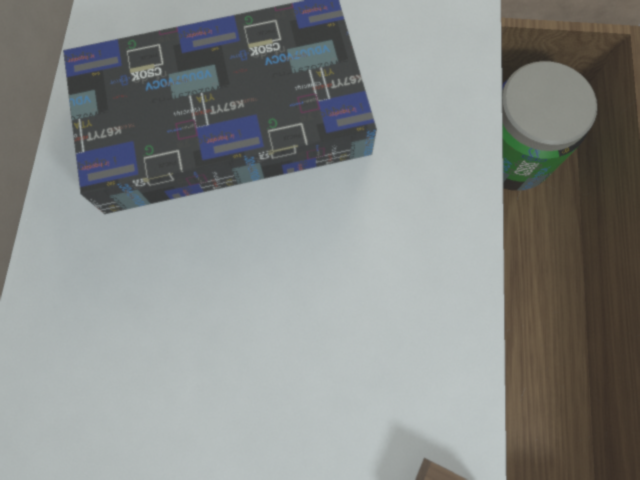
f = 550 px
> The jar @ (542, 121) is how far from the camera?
About 0.410 m
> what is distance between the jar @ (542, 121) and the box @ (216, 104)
About 0.243 m
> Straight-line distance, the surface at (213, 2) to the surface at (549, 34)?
About 0.259 m
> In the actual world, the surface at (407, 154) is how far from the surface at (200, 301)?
About 0.160 m
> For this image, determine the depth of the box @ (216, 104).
About 0.326 m
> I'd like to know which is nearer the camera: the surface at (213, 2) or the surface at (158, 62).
The surface at (158, 62)
